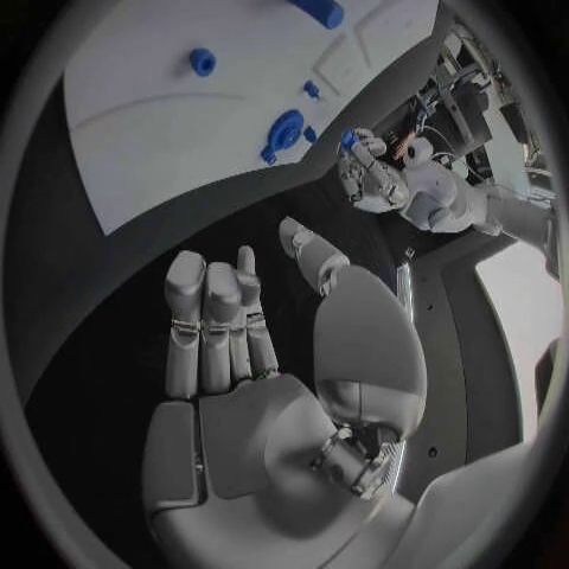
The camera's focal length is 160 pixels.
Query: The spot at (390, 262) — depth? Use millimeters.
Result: I'd say 2378 mm.
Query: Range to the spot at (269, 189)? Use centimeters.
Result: About 39.8 cm.
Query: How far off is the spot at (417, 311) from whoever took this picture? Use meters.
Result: 2.120 m.
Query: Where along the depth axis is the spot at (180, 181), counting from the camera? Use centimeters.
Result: 14.8 cm or so.
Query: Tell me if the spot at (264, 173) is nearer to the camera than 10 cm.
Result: No
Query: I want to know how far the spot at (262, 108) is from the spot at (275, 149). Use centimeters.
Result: approx 7.6 cm
